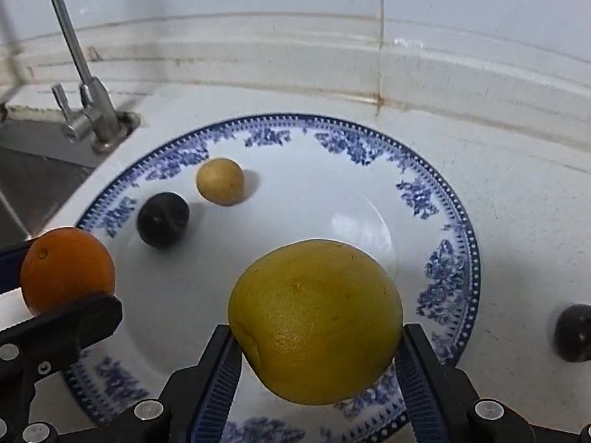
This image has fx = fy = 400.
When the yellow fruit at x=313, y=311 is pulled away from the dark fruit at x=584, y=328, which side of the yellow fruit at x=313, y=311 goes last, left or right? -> Right.
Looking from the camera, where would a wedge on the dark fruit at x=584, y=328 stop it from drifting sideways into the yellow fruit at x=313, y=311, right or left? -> Left.
